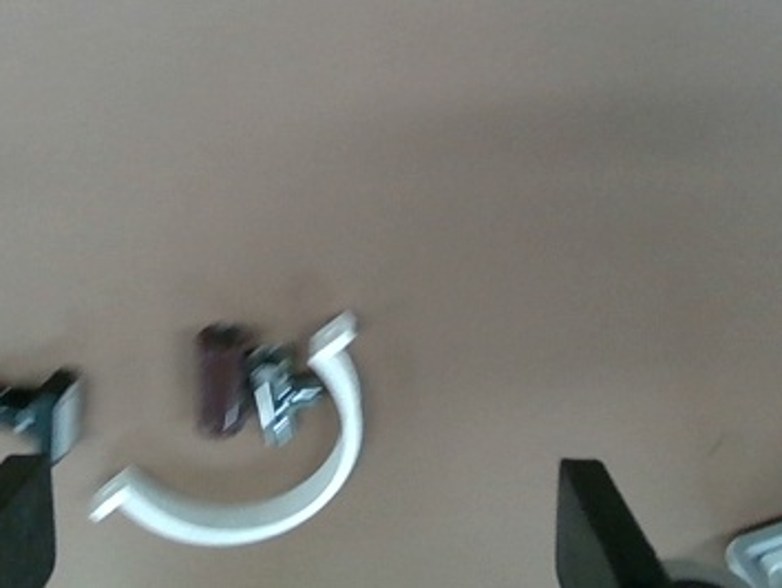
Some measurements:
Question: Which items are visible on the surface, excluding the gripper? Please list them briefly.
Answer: Curved strip, cylindrical object, metallic piece, partly visible items at the edges

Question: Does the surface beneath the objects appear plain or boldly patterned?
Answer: Plain, without a bold pattern

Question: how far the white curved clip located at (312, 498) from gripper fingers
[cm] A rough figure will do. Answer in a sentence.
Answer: The distance from the fingertips to the white curved clip located at (312, 498) is 39 cm.

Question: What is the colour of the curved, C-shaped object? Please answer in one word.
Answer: White

